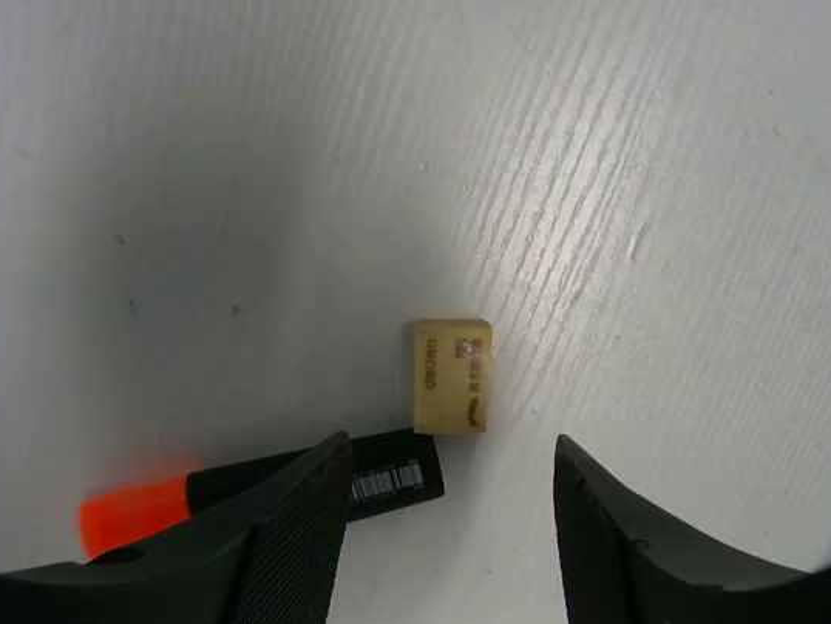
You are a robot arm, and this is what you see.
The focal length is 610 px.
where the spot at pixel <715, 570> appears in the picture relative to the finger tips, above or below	below
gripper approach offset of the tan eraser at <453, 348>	34 mm
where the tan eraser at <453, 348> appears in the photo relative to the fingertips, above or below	above
